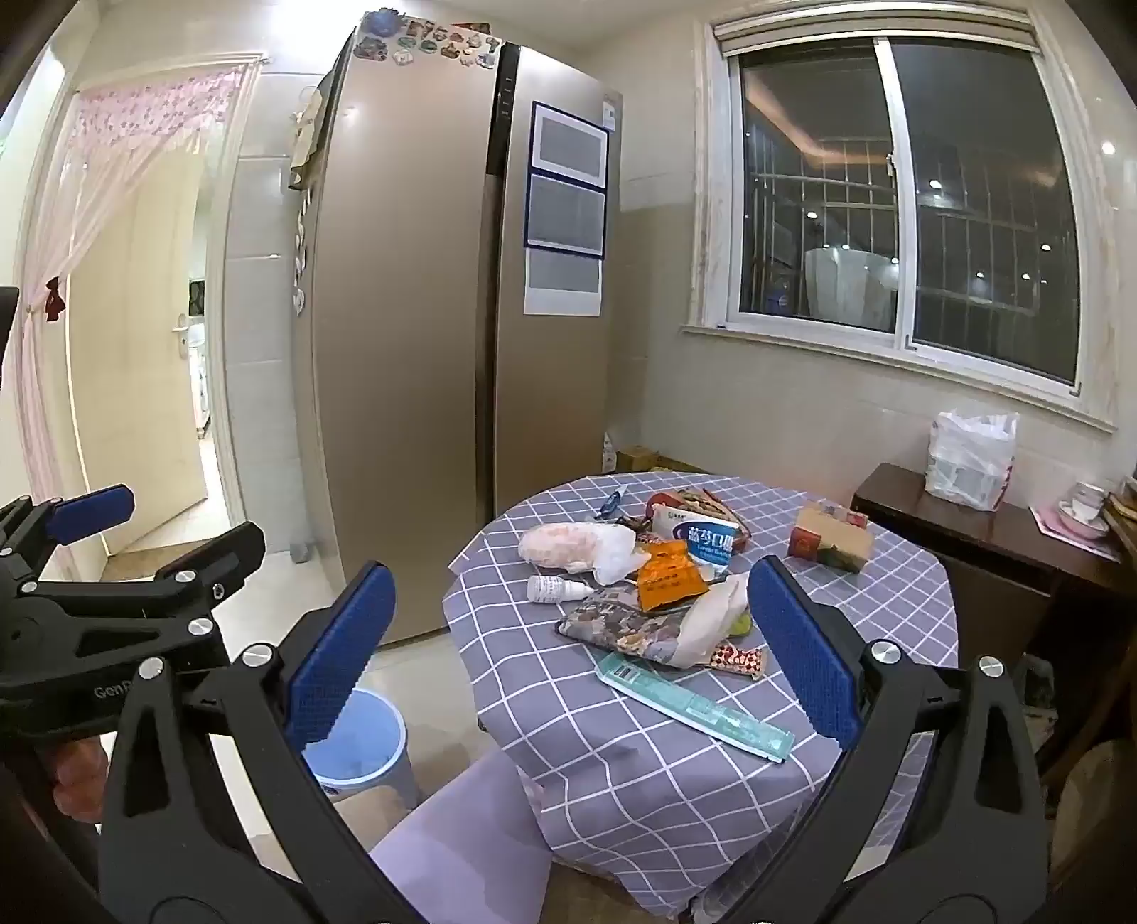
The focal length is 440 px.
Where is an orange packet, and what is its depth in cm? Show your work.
Position in the image: (669, 576)
Edge pixels: (635, 581), (699, 565)
Span in pixels = √((699 - 635)² + (581 - 565)²) = 66 px
Physical span ≈ 6.0 cm
Depth = focal length · physical span / span in pixels = 440 · 6.0 / 66 = 40.0 cm
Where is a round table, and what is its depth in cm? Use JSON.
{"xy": [711, 768], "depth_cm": 20.4}
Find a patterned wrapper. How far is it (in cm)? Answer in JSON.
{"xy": [626, 628], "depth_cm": 31.7}
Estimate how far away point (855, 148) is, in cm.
104.7
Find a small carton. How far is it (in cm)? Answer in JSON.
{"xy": [831, 546], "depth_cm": 40.9}
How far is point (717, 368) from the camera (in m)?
1.516
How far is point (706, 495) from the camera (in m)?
0.524
